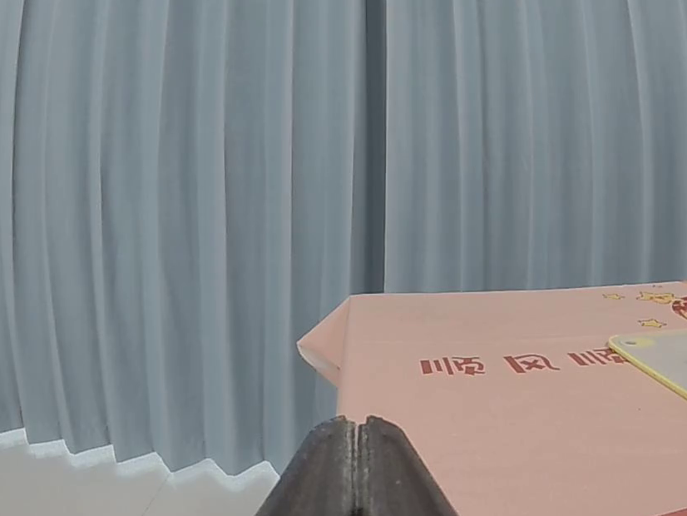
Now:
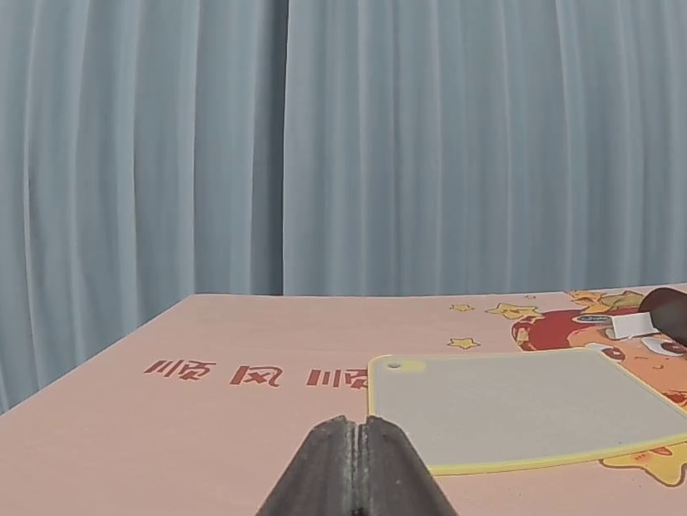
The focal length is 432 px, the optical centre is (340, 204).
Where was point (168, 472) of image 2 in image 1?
[579, 449]
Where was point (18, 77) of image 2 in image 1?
[85, 71]
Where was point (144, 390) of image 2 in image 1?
[449, 389]
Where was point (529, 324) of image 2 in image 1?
[684, 305]
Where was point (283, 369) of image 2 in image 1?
[542, 355]
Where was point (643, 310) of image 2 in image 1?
out of view
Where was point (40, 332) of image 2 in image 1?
[111, 339]
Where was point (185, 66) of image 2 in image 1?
[278, 63]
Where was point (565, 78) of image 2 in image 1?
[638, 85]
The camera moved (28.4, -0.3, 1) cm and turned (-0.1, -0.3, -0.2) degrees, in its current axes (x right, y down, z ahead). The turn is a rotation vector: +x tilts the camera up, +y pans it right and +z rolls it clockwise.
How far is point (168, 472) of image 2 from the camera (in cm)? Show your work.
In image 1: (579, 449)
Lens distortion: too large to triangulate
Depth ≈ 24.7 cm
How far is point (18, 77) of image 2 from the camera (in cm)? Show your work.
In image 1: (85, 71)
Lens distortion: too large to triangulate
Depth ≈ 124.5 cm
